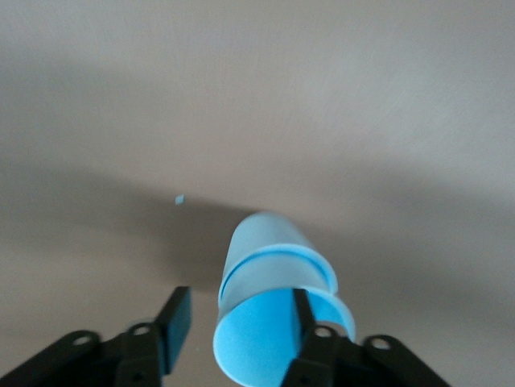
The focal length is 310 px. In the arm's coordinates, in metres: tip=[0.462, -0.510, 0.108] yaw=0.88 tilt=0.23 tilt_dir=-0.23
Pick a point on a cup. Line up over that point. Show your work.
Cup: at (265, 243)
Going straight down, the gripper lands at: (235, 247)
Error right in the image ≈ 0.018 m
Error up in the image ≈ 0.022 m
Image right, in the arm's axes = (cos(yaw), sin(yaw)) = (cos(0.88), sin(0.88)) = (0.637, 0.771)
Image up, in the arm's axes = (-sin(yaw), cos(yaw)) = (-0.771, 0.637)
Move = error right × image right + error up × image up = 0.018 × (0.637, 0.771) + 0.022 × (-0.771, 0.637) = (-0.005, 0.028) m
Target = tip + move = (0.462, -0.510) + (-0.005, 0.028) = (0.457, -0.482) m
Length of the move = √((-0.005)² + 0.028²) = 0.028 m
Lined up before moving (within 0.02 m)? 0.028 ≥ 0.02, so no
